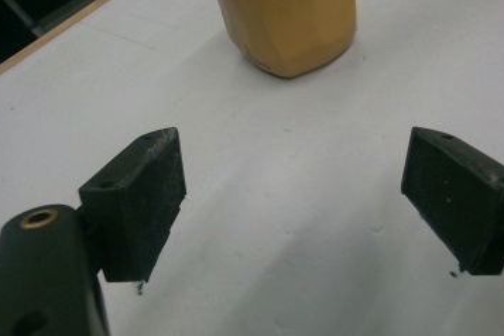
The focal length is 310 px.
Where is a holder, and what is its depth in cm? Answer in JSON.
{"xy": [290, 33], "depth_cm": 16.4}
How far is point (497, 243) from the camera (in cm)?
7.2
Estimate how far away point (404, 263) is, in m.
0.11
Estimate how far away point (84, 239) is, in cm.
6.6
